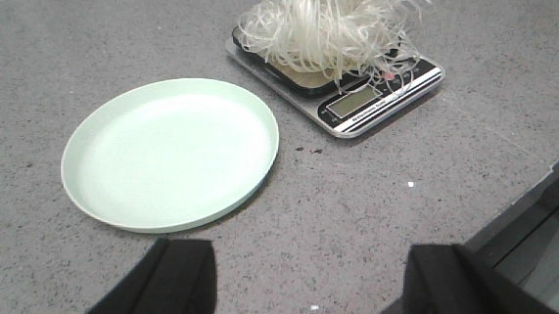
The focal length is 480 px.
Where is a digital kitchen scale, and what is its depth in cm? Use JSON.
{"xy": [349, 112], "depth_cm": 44.1}
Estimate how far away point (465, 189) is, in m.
0.40
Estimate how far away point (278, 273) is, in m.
0.35
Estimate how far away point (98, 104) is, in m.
0.49
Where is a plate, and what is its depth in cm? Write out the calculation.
Pixel: (166, 158)
Endpoints: (62, 182), (277, 129)
Size in pixels = sqrt((277 - 62)^2 + (182 - 129)^2) = 221 px
Physical size ≈ 18.0 cm
Distance = focal length * physical size / size in pixels = 480 * 18.0 / 221 = 39.1 cm
